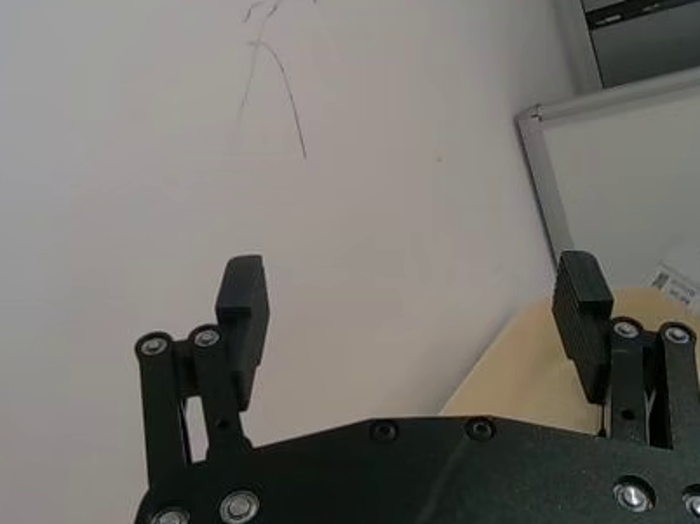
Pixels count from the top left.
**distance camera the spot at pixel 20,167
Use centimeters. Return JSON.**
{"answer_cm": 42.1}

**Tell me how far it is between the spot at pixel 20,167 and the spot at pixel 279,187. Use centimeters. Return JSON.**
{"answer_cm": 21.3}

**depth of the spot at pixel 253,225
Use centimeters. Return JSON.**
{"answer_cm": 55.9}

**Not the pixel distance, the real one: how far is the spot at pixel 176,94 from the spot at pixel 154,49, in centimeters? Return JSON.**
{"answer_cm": 3.5}

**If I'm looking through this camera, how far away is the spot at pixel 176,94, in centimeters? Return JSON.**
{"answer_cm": 50.8}

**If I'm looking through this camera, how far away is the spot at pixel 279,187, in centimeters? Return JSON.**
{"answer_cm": 58.3}

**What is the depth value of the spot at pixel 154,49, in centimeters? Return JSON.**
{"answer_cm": 49.3}

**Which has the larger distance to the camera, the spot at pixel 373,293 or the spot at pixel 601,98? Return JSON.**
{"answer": "spot at pixel 601,98"}

